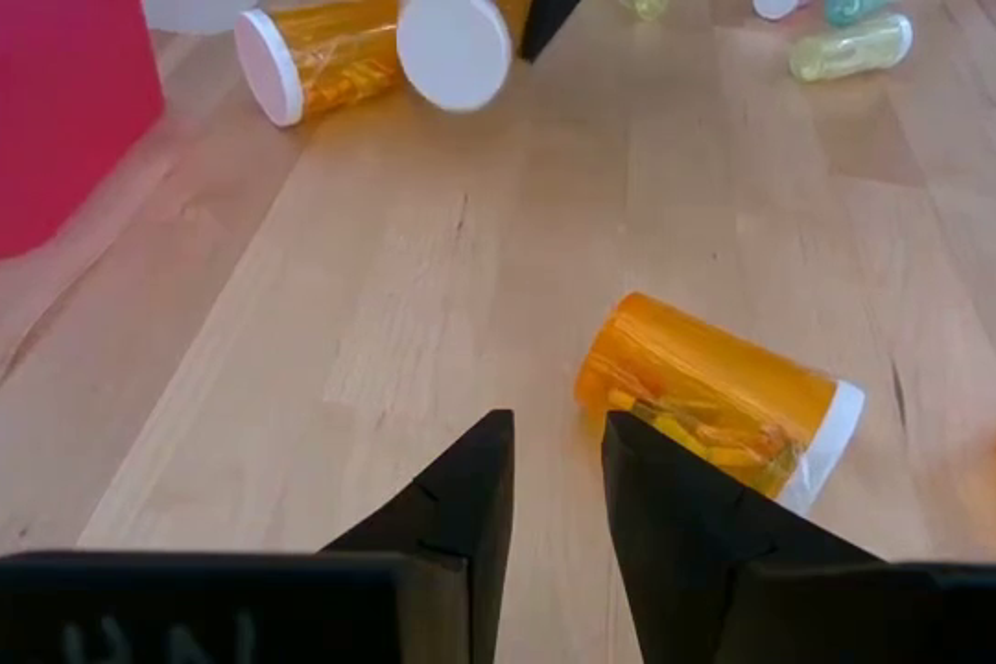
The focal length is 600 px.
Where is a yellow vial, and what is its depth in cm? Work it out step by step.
Location: (865, 47)
Opposite edges: (789, 66), (911, 35)
Size in pixels = sqrt((911 - 789)**2 + (66 - 35)**2) = 126 px
True size ~ 6.2 cm
Distance = focal length * true size / size in pixels = 600 * 6.2 / 126 = 29.5 cm
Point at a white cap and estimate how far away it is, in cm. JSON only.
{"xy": [452, 30], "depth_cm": 20.3}
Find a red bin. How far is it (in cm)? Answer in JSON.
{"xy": [34, 80], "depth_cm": 18.1}
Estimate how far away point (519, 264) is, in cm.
21.7
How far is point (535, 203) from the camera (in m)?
0.237
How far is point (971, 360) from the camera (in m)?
0.207
